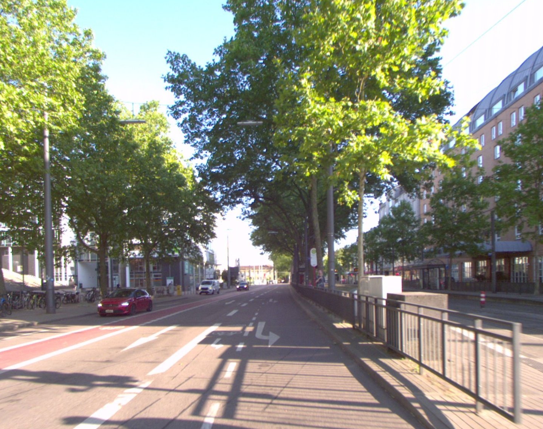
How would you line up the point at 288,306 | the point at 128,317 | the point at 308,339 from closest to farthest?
the point at 308,339, the point at 128,317, the point at 288,306

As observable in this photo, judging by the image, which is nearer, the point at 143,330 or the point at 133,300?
the point at 143,330

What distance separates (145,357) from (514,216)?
24.7 metres

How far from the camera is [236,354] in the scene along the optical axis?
736 cm

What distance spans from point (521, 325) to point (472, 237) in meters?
22.6

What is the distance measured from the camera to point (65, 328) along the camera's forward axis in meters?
13.3

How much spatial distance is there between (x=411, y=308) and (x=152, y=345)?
6766 mm

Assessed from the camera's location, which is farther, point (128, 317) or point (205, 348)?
point (128, 317)

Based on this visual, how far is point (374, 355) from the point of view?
247 inches

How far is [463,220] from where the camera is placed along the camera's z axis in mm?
31289

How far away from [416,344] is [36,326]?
15.2 metres

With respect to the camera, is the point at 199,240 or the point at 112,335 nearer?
the point at 112,335

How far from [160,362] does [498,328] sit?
10041 millimetres

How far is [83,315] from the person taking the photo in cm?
1749

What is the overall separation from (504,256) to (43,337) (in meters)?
51.1

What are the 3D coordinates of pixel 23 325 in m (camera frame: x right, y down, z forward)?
(-10.23, 4.53, 13.36)

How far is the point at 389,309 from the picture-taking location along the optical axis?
5.83 meters

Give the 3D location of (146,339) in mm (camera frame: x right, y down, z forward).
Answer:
(-3789, 3742, 9859)

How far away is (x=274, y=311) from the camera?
17.2 meters

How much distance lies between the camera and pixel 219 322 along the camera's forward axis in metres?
13.6

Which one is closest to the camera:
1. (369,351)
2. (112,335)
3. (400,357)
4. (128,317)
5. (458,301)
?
(400,357)

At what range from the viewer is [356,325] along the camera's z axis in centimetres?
846

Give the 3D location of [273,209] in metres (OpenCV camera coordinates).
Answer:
(0.23, -0.35, 34.53)
